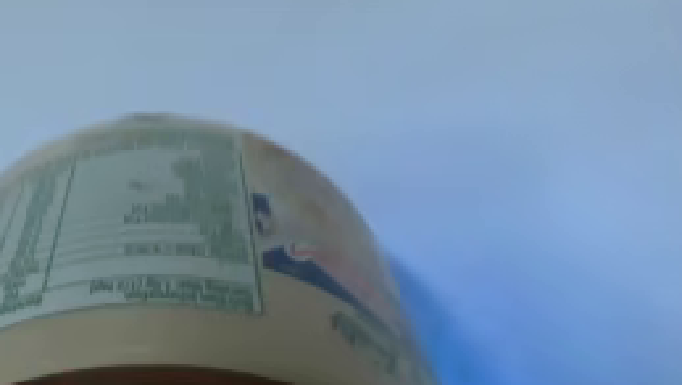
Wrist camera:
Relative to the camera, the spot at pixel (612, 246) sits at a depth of 18.8 centimetres.
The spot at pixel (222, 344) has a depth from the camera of 7.1 centimetres.
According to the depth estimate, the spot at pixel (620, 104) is 17.1 centimetres from the camera.
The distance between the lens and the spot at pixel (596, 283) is 19.4 centimetres.
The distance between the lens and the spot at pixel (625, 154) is 17.7 centimetres.
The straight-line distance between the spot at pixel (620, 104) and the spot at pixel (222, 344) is 12.0 centimetres.
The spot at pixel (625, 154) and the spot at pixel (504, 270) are 3.4 centimetres apart.
